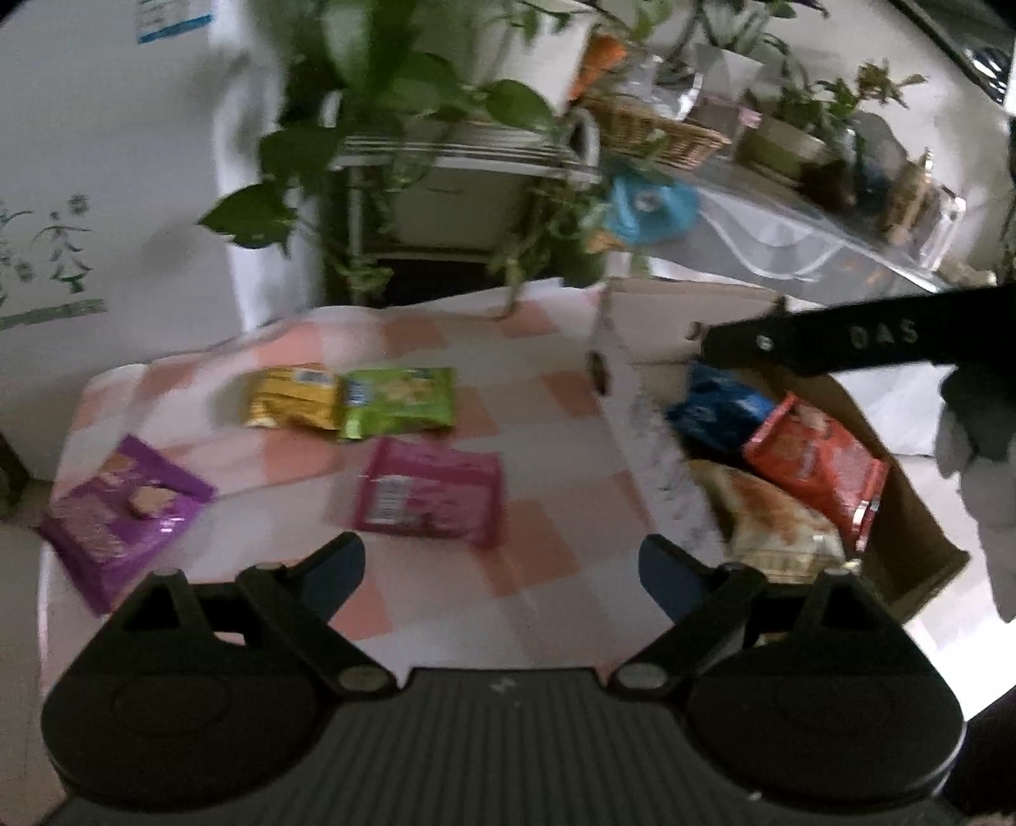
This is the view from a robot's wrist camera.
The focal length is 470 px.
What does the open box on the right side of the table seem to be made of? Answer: It seems to be made of cardboard.
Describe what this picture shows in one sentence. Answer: A gripper's view of a table with a checked cover shows several colourful snack packets, some lying loose and others in an open box, with leafy plants in the background.
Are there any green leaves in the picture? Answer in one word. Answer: Yes
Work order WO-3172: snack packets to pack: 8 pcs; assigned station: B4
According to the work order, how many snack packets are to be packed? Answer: 8 pcs
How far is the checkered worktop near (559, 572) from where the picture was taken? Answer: 260 millimeters.
